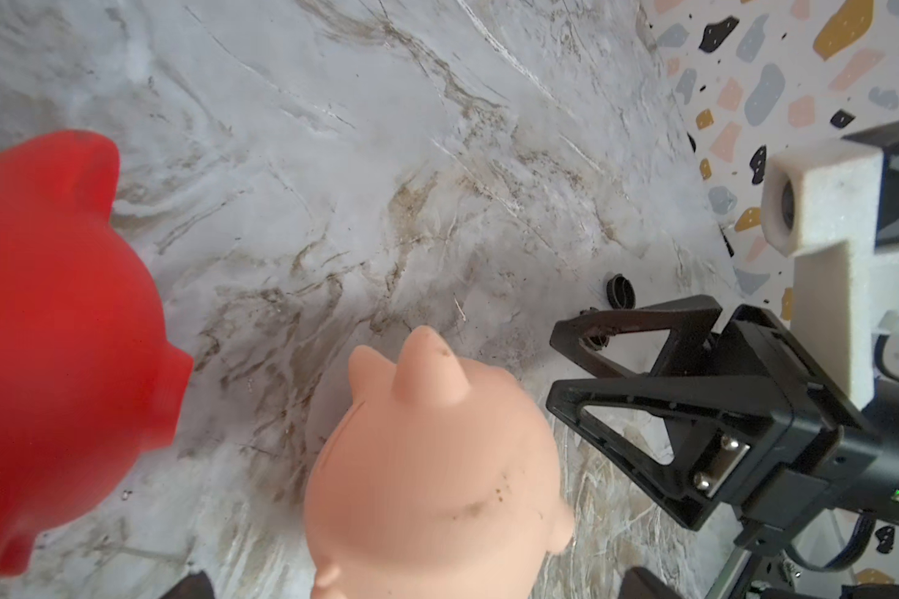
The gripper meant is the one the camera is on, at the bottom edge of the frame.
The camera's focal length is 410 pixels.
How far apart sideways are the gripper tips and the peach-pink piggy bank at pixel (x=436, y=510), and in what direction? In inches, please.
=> Roughly 0.2in to the right.
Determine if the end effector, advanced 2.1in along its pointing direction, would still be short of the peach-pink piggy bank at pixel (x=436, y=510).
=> No.
